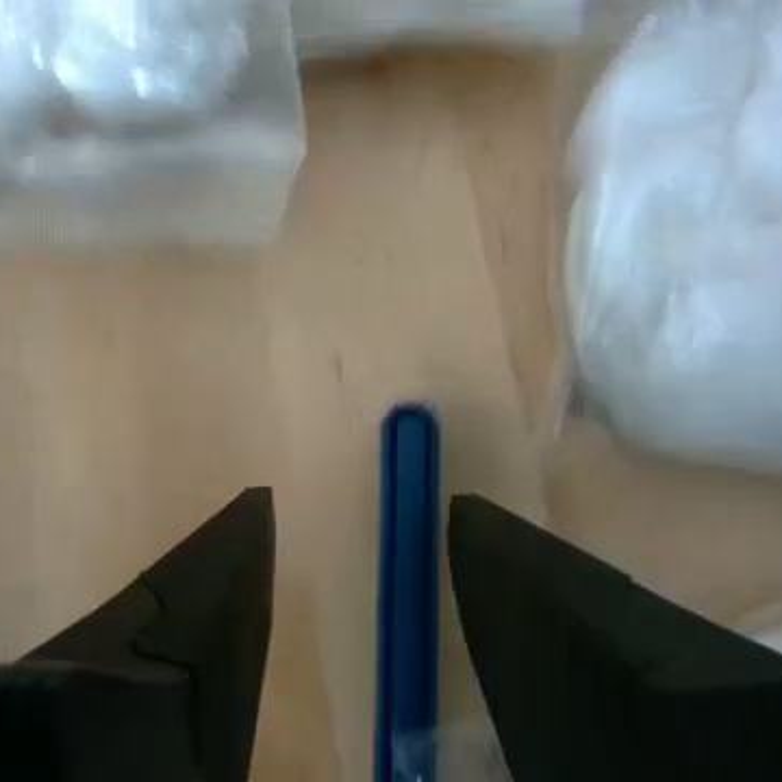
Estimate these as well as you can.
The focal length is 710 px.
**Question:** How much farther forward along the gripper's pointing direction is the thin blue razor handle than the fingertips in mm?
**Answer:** 11 millimetres ahead.

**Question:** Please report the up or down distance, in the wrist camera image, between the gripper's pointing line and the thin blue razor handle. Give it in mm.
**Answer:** It's 11 millimetres down.

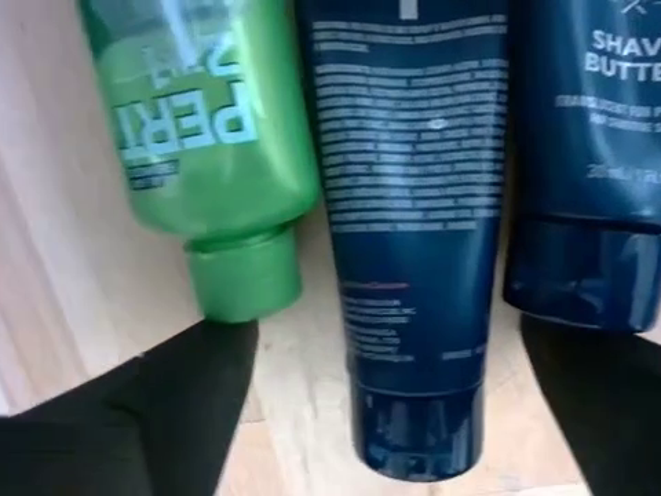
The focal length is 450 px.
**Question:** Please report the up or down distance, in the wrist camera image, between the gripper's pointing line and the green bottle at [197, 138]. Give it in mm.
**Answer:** It's 46 millimetres up.

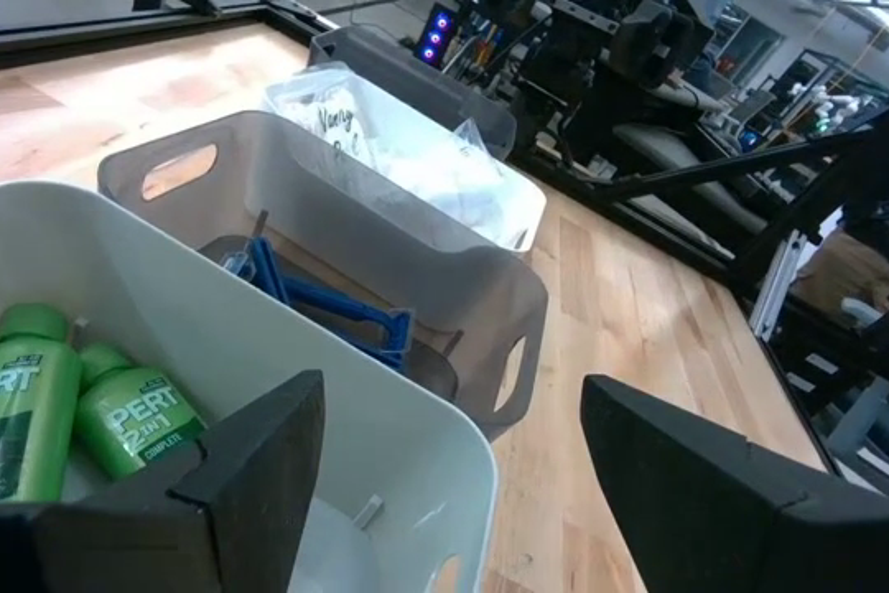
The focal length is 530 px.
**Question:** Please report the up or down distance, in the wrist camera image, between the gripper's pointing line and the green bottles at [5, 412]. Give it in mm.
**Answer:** It's 47 millimetres down.

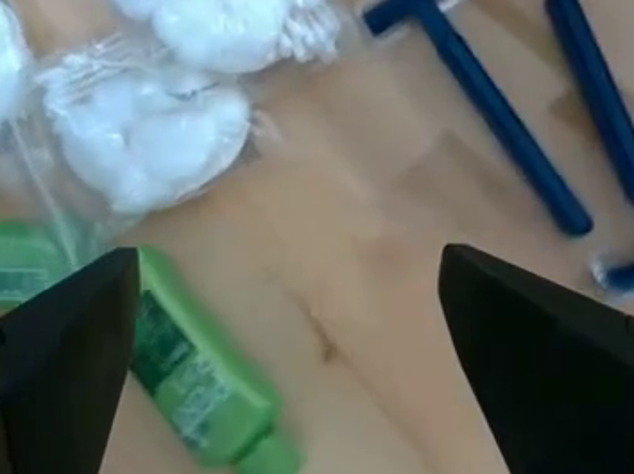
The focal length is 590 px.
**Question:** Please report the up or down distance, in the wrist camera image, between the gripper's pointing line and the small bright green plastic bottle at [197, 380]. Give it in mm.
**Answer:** It's 81 millimetres down.

